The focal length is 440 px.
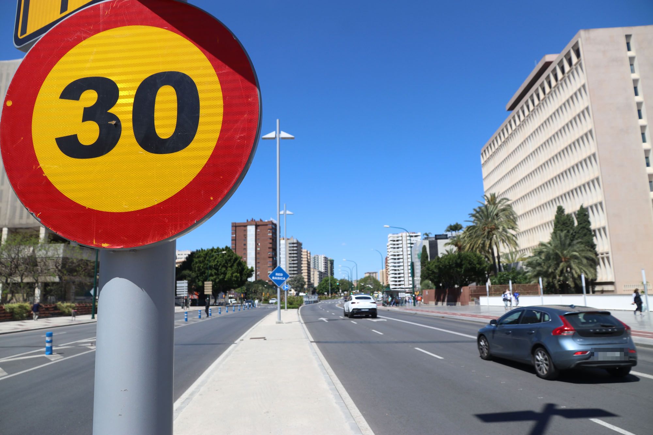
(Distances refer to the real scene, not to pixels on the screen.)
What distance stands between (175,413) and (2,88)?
5.90 meters

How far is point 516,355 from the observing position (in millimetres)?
10953

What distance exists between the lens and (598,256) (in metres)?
47.4

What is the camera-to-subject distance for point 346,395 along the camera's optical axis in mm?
8094

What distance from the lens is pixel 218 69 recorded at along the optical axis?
147 cm

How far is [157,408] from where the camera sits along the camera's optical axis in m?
1.36

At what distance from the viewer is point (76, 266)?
153 feet

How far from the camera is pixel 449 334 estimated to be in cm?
1936

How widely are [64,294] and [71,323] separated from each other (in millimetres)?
23888

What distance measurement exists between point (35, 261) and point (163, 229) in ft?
162

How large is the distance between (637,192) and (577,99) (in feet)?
42.2

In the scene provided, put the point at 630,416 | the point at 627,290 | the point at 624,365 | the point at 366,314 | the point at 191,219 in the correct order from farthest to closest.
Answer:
the point at 627,290 → the point at 366,314 → the point at 624,365 → the point at 630,416 → the point at 191,219

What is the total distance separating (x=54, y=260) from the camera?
1735 inches

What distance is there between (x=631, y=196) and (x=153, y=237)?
5580cm

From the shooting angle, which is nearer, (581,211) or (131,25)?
(131,25)

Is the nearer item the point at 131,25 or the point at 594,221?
the point at 131,25

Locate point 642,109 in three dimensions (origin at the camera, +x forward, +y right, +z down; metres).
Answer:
(48.16, 34.48, -11.81)

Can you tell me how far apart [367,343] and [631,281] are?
40803mm

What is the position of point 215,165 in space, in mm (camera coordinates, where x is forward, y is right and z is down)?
(1402, -354, -165)

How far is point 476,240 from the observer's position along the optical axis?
172 ft

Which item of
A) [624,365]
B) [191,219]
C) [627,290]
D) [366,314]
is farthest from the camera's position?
[627,290]

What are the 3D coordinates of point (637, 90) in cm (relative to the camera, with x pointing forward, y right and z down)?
(4888, 3452, -1412)
